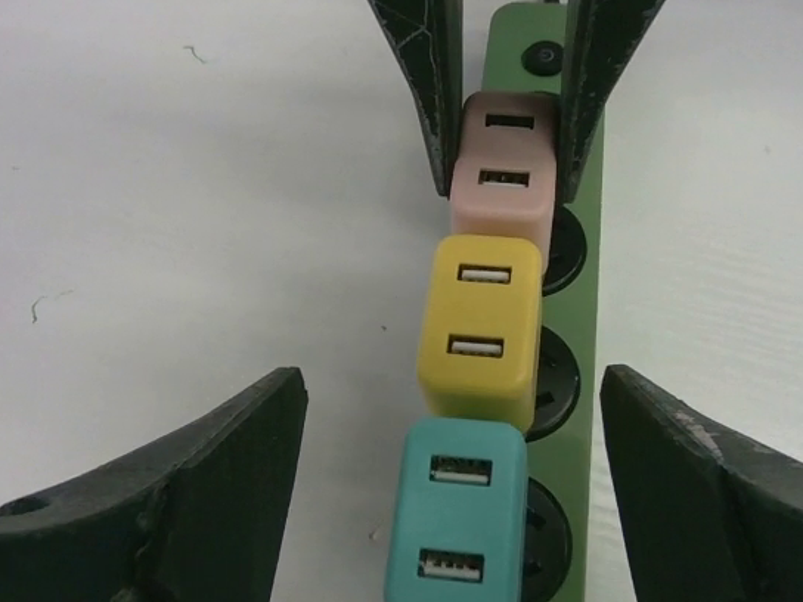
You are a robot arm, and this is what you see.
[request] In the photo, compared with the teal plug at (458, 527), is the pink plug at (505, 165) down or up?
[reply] up
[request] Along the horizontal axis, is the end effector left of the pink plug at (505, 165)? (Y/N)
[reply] Y
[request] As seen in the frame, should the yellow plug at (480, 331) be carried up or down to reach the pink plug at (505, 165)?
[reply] up
